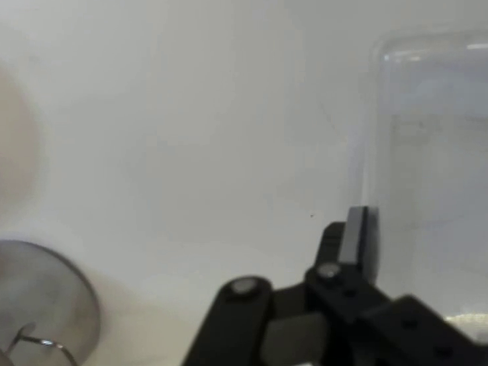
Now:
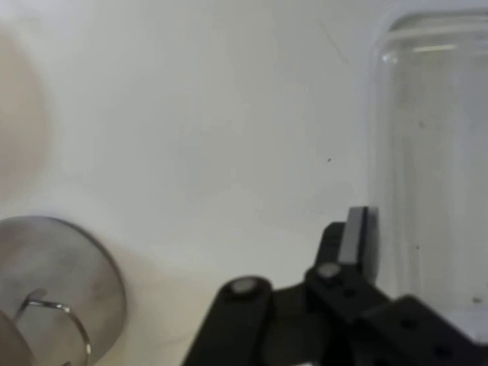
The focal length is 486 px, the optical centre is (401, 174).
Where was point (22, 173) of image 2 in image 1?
[4, 199]
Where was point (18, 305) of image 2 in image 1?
[11, 341]
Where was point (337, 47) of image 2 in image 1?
[327, 119]
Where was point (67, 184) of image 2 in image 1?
[50, 214]
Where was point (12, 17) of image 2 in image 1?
[10, 54]
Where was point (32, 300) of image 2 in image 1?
[23, 336]
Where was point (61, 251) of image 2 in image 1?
[45, 281]
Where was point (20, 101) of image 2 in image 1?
[10, 133]
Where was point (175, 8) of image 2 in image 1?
[179, 68]
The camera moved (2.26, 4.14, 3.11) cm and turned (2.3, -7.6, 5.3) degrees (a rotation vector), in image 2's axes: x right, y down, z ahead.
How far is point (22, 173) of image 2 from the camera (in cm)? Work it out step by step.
In image 1: (4, 199)
Lens distortion: small
With the camera's turn undone = (4, 199) rotated by (-2.3, 7.6, -5.3) degrees = (104, 246)
Disparity in x = 104 - 22 = 82 px
Pixels from centre = 104 - 401 = -297 px
Depth = (focal length * move right - pixels from centre * move ahead) / disparity = (486 * 2.26 - (-297) * 3.11) / 82 = (1098.36 - (-923.67)) / 82 = 2022.03 / 82 = 24.7 cm
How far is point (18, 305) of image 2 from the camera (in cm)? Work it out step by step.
In image 1: (11, 341)
Lens distortion: small
With the camera's turn undone = (11, 341) rotated by (-2.3, 7.6, -5.3) degrees = (118, 377)
Disparity in x = 118 - 18 = 100 px
Pixels from centre = 118 - 401 = -283 px
Depth = (focal length * move right - pixels from centre * move ahead) / disparity = (486 * 2.26 - (-283) * 3.11) / 100 = (1098.36 - (-880.13)) / 100 = 1978.49 / 100 = 19.8 cm
